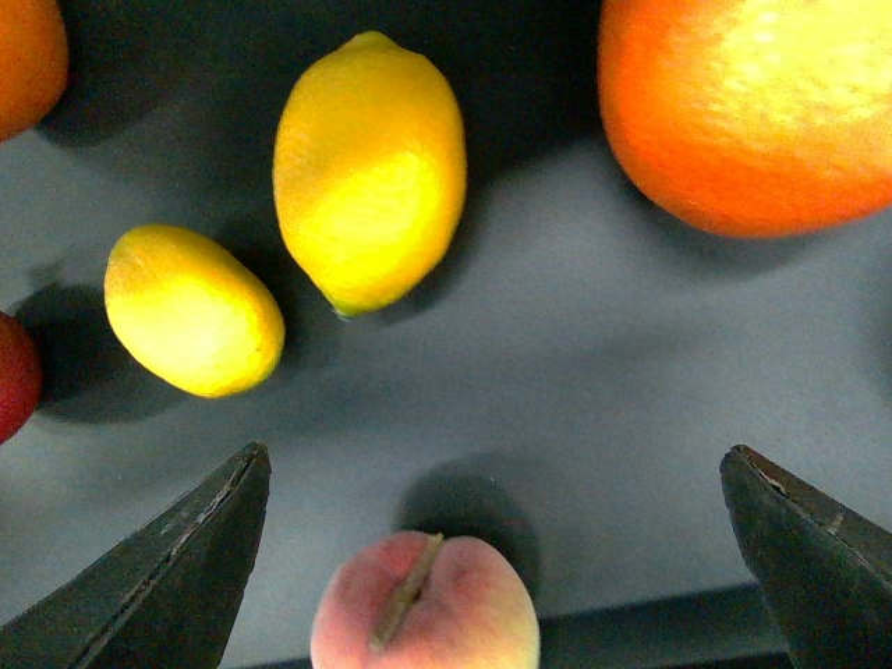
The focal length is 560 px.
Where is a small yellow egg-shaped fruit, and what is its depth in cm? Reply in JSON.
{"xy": [193, 311], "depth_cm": 20.1}
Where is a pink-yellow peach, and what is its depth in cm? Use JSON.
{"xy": [425, 606], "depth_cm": 18.1}
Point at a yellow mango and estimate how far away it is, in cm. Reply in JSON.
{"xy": [370, 167], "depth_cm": 16.3}
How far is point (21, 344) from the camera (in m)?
0.255
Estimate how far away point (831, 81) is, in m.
0.105
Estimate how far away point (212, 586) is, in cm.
8.0
